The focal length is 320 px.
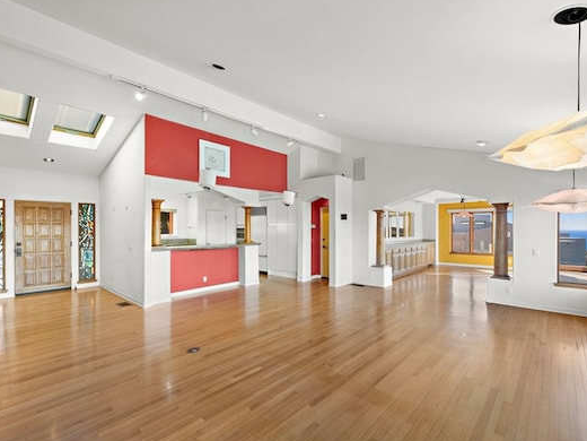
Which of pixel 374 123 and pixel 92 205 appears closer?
pixel 374 123

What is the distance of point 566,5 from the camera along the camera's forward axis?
5.51 ft

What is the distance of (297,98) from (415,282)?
19.6 ft

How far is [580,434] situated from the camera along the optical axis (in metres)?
2.11

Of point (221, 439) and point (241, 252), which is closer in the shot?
point (221, 439)

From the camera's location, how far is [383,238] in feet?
26.1

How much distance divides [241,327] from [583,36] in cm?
471

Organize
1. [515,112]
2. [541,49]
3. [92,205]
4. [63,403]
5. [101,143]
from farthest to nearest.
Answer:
1. [92,205]
2. [101,143]
3. [515,112]
4. [63,403]
5. [541,49]

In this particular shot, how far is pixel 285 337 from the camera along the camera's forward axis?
4.26 m

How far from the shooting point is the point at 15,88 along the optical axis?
4.57 metres

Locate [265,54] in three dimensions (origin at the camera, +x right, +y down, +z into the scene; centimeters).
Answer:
(-27, -171, 334)

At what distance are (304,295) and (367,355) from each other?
3305 mm

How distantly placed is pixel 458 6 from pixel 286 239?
771 centimetres

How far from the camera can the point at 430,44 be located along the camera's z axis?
2433 millimetres

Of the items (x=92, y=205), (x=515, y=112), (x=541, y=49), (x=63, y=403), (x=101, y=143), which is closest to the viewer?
(x=541, y=49)

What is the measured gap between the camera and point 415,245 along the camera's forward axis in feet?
33.7

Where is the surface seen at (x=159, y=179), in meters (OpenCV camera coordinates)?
(-2.53, -0.78, 6.25)

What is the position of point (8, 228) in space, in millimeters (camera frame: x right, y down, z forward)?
(-5982, 186, 7104)

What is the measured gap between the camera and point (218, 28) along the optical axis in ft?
9.66

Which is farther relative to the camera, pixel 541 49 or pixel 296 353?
pixel 296 353

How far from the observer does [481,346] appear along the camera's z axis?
12.4ft

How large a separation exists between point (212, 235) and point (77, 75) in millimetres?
4453

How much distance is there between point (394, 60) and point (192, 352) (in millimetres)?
3807
